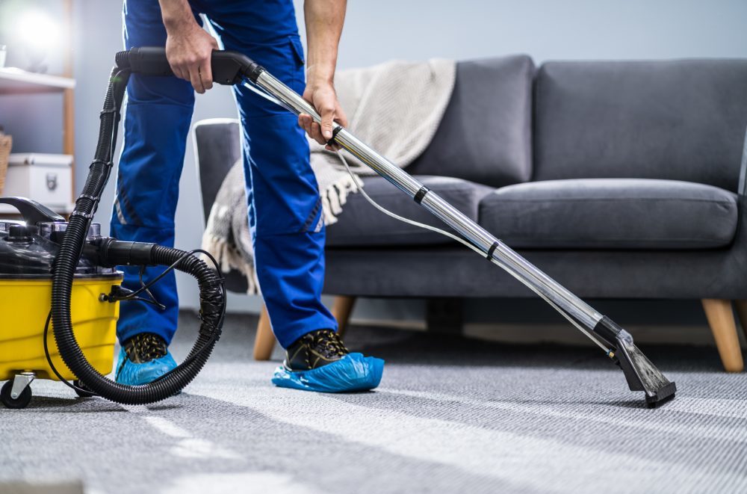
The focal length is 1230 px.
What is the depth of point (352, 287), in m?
3.858
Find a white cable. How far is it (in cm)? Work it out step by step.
Location: (478, 252)
Edge pixels: (337, 153), (610, 350)
Size in pixels = √((610 - 337)² + (350 - 153)²) = 337 px
True size ≈ 79.7 cm
Distance = focal length · true size / size in pixels = 1230 · 79.7 / 337 = 290.9 cm
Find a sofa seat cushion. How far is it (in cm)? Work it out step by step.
Location: (612, 214)
Edge pixels: (479, 212), (735, 217)
Size in pixels = √((735 - 479)² + (217 - 212)²) = 256 px
True size ≈ 75.0 cm
Distance = focal length · true size / size in pixels = 1230 · 75.0 / 256 = 360.4 cm
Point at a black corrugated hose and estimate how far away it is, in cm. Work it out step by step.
Location: (156, 258)
Edge pixels: (117, 54), (150, 401)
Size in pixels = √((150 - 117)² + (401 - 54)²) = 349 px
True size ≈ 80.6 cm
Distance = focal length · true size / size in pixels = 1230 · 80.6 / 349 = 284.1 cm
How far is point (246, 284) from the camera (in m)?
3.986
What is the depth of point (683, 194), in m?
3.582
